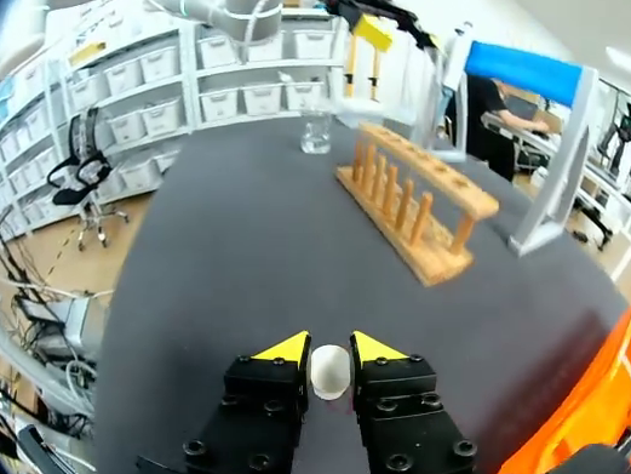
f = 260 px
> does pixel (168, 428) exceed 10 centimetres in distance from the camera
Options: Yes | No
Yes
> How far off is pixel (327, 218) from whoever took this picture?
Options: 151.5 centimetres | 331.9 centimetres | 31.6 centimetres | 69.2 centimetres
31.6 centimetres
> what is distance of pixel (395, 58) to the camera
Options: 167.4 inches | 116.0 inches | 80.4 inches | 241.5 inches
80.4 inches
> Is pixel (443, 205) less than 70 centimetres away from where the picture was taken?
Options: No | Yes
Yes
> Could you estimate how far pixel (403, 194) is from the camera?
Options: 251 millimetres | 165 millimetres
251 millimetres
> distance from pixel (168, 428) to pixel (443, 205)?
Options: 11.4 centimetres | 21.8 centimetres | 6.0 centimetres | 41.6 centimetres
41.6 centimetres
